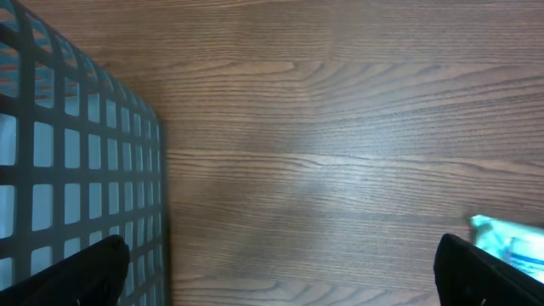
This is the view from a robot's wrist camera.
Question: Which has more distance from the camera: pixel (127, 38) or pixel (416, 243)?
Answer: pixel (127, 38)

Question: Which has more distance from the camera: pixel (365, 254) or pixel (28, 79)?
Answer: pixel (365, 254)

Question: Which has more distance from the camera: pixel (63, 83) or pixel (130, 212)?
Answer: pixel (130, 212)

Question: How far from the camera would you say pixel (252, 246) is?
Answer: 354 mm

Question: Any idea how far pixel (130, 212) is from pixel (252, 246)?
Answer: 158 mm

